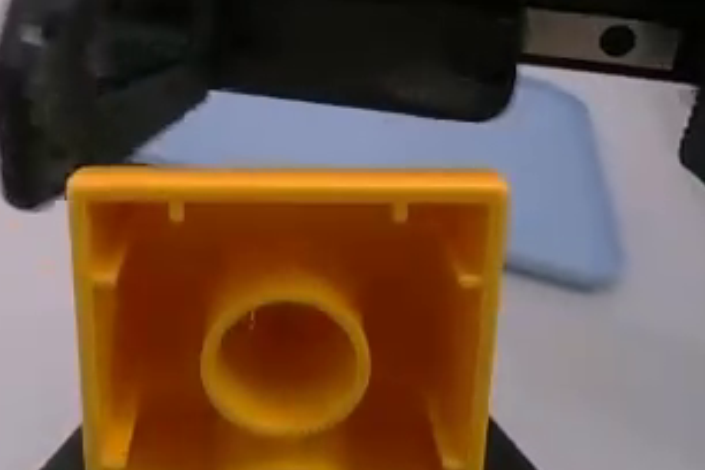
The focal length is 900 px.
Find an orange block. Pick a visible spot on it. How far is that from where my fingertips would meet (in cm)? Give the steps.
Where the fingertips would meet: at (282, 462), depth: about 9.5 cm
Orange block: at (286, 328), depth: about 7.2 cm
Ahead = object depth - fingertip depth = 7.2 - 9.5 = -2.3 cm
Right of the fingertips: about 0.0 cm
Down from the fingertips: about -1.9 cm
Distance = sqrt(ahead^2 + right^2 + down^2) = sqrt((-2.3)^2 + 0.0^2 + (-1.9)^2) = 3.0 cm
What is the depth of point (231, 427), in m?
0.071
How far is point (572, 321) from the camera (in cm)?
50.0
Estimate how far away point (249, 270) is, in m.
0.066
